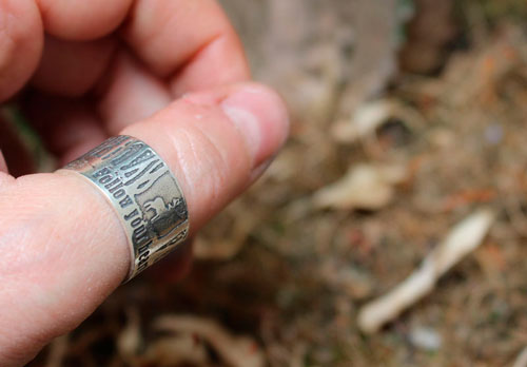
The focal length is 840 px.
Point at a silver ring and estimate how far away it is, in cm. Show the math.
Location: (138, 196)
Opposite edges: (106, 140), (170, 251)
Apparent size = √((170 − 106)² + (251 − 140)²) = 128 px
True size ≈ 2.1 cm
Distance = focal length × true size ÷ apparent size = 840 × 2.1 ÷ 128 = 13.8 cm
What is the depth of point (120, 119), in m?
0.189
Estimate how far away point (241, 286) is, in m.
0.205
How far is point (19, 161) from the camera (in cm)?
19.4
